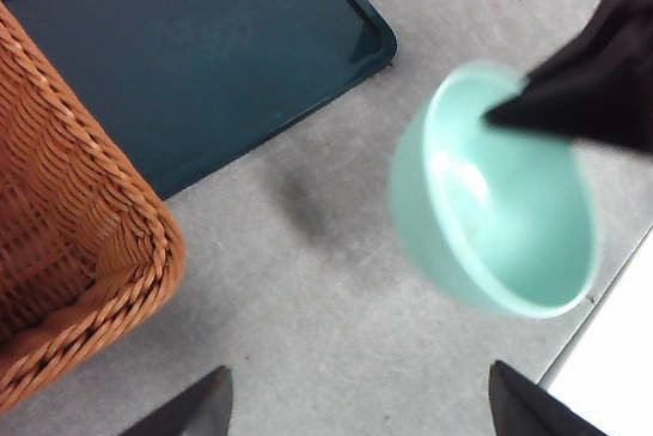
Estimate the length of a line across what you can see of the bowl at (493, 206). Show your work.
Real size ≈ 12.0 cm
Opposite edges: (420, 111), (573, 306)
Size in pixels = √((573 - 420)² + (306 - 111)²) = 248 px
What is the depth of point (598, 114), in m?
0.263
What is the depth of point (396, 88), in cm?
43.5
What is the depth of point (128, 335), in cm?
29.0
